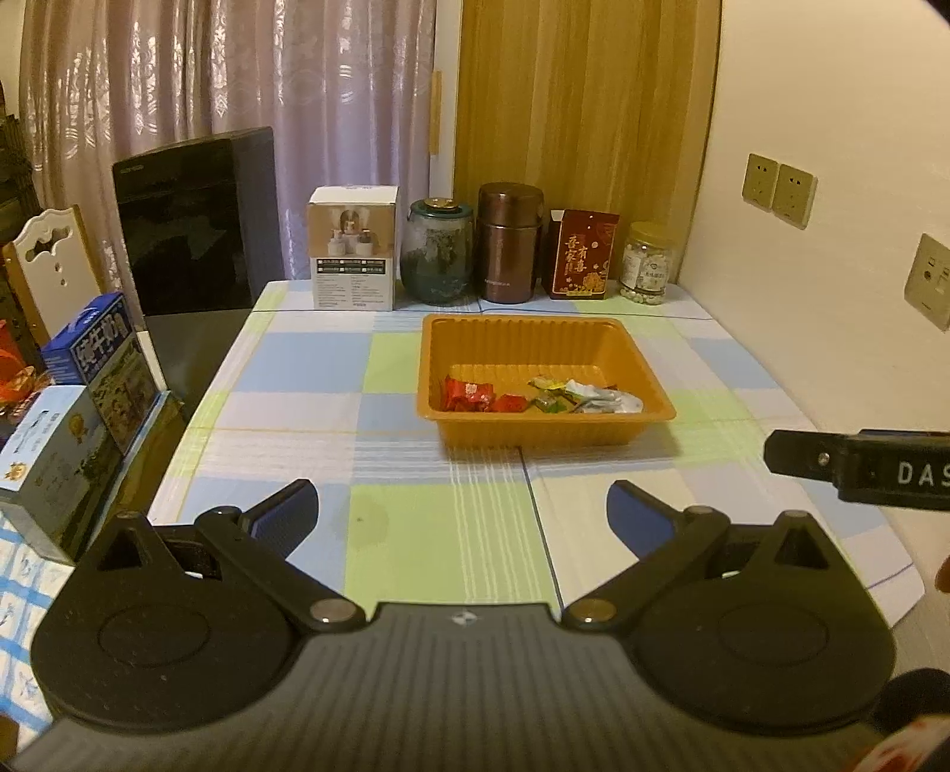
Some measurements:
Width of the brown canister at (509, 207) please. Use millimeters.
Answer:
approx. 106 millimeters
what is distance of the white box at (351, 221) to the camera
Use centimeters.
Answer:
approx. 61.9 centimeters
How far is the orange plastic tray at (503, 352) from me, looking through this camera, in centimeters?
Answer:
approx. 59.7 centimeters
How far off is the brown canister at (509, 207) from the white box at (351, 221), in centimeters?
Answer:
approx. 25.0 centimeters
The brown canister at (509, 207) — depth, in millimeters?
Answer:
approx. 673 millimeters
